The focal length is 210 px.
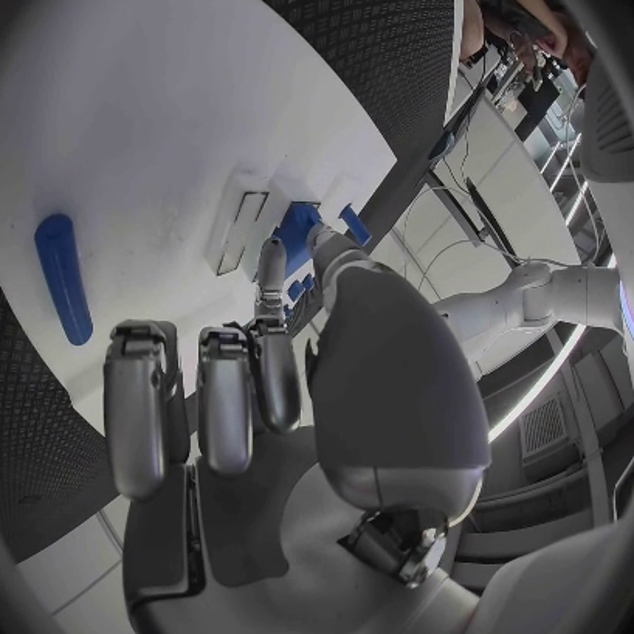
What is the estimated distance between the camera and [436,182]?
0.821 meters

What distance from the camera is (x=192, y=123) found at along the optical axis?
5.6cm

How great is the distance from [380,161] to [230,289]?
0.716 ft

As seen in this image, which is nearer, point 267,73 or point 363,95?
point 267,73

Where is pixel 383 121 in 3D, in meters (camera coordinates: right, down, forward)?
(0.070, -0.156, 0.170)

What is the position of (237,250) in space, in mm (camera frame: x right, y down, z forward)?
(-50, -34, 125)

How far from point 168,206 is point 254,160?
0.158 feet

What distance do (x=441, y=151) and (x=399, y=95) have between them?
19.09 inches

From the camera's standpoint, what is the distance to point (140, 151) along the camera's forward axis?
46 millimetres

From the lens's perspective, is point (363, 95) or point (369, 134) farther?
point (369, 134)

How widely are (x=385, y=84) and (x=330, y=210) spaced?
0.390ft

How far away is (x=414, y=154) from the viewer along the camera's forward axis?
0.362 m

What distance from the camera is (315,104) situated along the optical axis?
0.094 meters

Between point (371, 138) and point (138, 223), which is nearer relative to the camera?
point (138, 223)

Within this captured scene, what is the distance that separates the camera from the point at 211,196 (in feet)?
0.294

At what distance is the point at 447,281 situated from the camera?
162.8 centimetres

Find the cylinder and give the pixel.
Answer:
(62,273)

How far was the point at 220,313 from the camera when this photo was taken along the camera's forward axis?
0.634 feet
